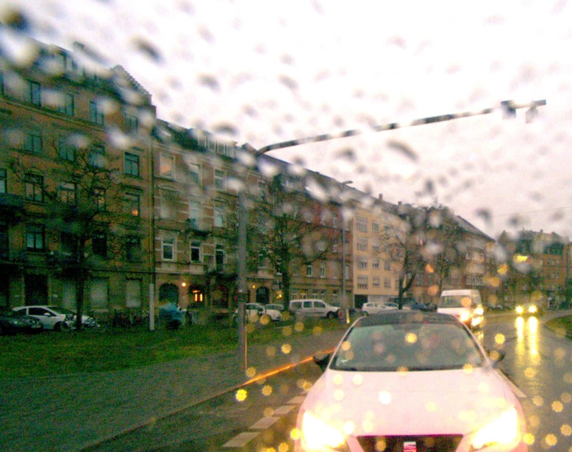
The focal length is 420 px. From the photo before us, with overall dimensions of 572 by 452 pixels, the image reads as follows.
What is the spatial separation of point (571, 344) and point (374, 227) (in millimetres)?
49495

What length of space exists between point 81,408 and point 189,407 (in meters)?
1.61

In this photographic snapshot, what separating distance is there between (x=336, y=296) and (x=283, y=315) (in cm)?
2389

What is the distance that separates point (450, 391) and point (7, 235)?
37719mm

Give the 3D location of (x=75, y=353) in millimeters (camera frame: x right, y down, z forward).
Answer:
(-6562, 4249, 15413)

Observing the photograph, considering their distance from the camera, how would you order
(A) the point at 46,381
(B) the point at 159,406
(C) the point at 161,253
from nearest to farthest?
(B) the point at 159,406 → (A) the point at 46,381 → (C) the point at 161,253

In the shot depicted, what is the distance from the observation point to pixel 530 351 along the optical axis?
11773 mm

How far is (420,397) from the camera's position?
3.04m

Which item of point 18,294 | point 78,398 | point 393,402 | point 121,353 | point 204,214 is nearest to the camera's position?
point 393,402

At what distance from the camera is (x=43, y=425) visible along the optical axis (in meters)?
6.55

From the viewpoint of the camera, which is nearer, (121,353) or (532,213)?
(121,353)

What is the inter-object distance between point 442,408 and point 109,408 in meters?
6.31

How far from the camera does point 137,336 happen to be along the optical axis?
21206 mm

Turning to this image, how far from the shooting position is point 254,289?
46.6 meters

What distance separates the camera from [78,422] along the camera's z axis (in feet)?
21.8

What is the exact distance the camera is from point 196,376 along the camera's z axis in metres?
9.91

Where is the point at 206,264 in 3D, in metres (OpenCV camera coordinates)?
(-6.93, 3.74, 43.26)

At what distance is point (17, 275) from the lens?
34.2 metres

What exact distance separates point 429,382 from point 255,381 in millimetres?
6589

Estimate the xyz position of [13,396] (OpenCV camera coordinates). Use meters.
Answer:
(-4.62, 3.06, 8.47)

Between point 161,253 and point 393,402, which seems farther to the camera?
point 161,253

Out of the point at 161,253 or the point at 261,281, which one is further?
the point at 261,281

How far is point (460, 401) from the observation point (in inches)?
115
